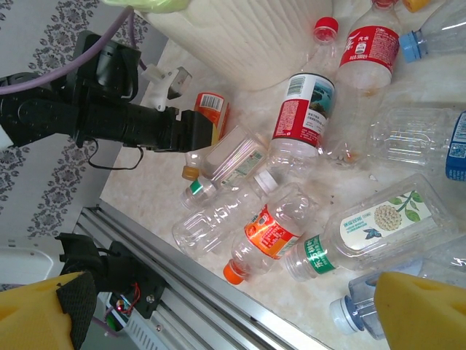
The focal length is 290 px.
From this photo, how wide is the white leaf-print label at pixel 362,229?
roughly 0.028 m
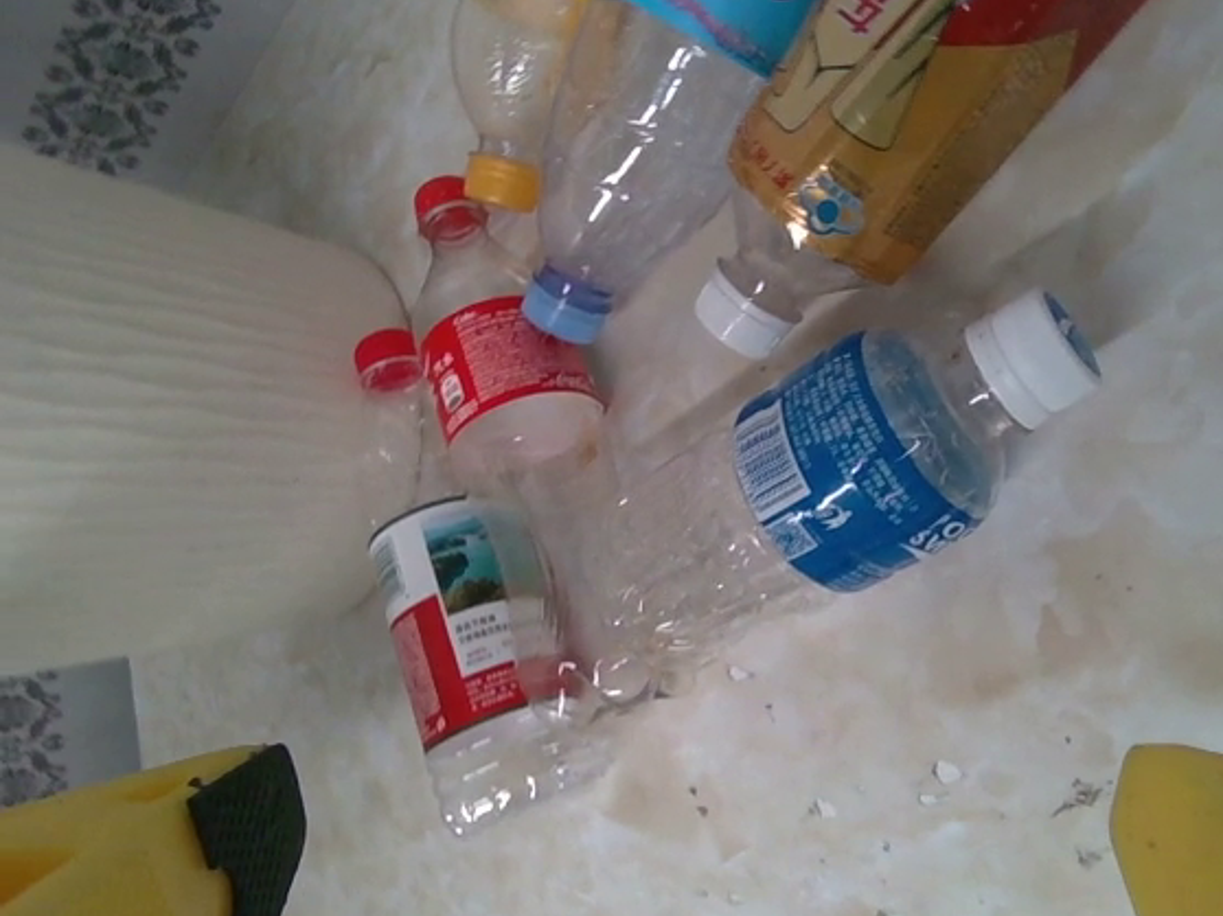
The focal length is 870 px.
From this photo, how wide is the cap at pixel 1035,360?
roughly 0.025 m
